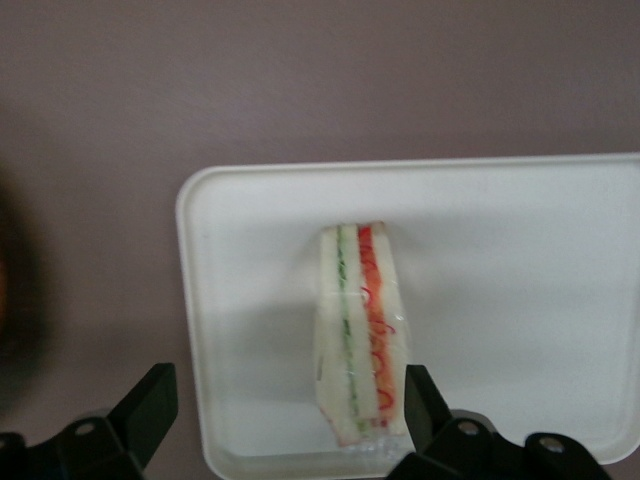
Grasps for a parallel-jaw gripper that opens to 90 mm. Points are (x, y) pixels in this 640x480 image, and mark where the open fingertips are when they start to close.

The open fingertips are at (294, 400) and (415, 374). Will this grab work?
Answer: Yes

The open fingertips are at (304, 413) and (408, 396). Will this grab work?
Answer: Yes

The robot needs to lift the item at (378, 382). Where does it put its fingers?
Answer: [[299, 337], [425, 330]]

